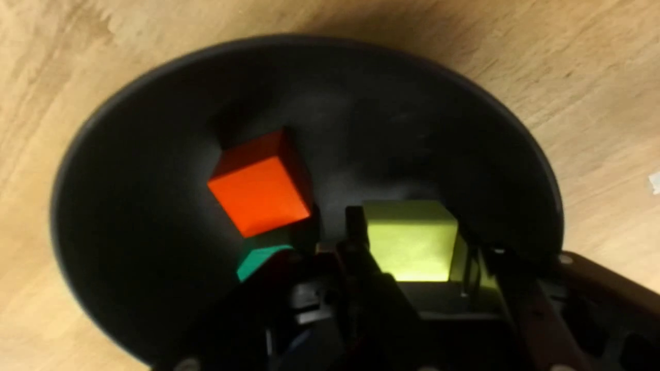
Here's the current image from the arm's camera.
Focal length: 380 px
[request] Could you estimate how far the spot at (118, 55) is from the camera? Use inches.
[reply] Depth: 6.3 in.
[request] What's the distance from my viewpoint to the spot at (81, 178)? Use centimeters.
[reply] Depth: 11.8 cm.
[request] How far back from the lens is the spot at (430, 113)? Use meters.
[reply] It's about 0.157 m away.
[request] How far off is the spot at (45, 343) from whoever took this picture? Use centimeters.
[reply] Roughly 29.2 cm.
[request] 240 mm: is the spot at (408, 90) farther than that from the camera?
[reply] No
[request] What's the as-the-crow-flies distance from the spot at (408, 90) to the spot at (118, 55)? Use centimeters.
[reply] Around 12.2 cm, point to point.
